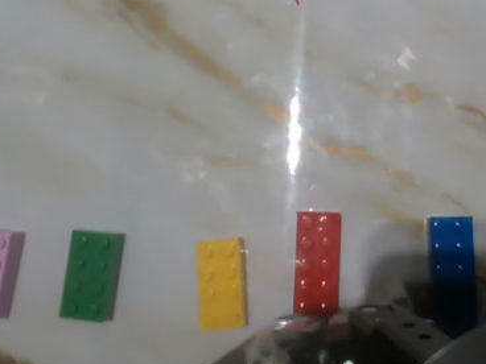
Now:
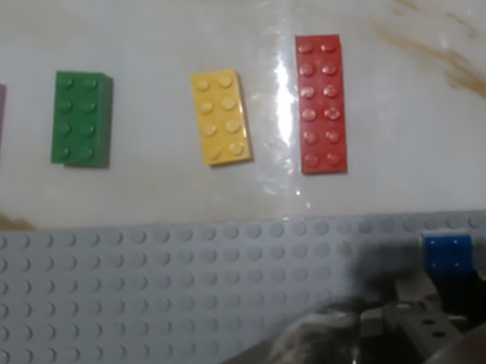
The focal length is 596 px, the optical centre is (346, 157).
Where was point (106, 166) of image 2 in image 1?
[110, 318]
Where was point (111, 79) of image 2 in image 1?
[123, 235]
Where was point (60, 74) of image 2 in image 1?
[75, 233]
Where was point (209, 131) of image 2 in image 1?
[208, 296]
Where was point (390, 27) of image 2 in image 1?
[389, 203]
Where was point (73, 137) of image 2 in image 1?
[82, 294]
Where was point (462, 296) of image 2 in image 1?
out of view
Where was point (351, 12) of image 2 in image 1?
[353, 186]
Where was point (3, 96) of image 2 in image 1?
[21, 244]
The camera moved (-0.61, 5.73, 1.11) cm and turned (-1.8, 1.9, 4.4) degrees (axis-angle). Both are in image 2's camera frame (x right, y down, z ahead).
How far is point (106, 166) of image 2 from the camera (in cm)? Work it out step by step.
Match in image 1: (110, 318)
Lens distortion: small
With the camera's turn undone = (110, 318) rotated by (1.8, -1.9, -4.4) degrees = (101, 319)
Disparity in y = 319 - 166 = 153 px
Pixels from centre = 319 - 157 = 162 px
Depth = (focal length × move down - pixels from centre × move ahead) / disparity = (596 × 5.73 - 162 × 1.11) / 153 = (3415.08 - 179.82) / 153 = 3235.26 / 153 = 21.1 cm
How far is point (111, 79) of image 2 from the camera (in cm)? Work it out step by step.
Match in image 1: (123, 235)
Lens distortion: small
With the camera's turn undone = (123, 235) rotated by (1.8, -1.9, -4.4) degrees = (107, 235)
Disparity in y = 235 - 79 = 156 px
Pixels from centre = 235 - 157 = 78 px
Depth = (focal length × move down - pixels from centre × move ahead) / disparity = (596 × 5.73 - 78 × 1.11) / 156 = (3415.08 - 86.58) / 156 = 3328.5 / 156 = 21.3 cm
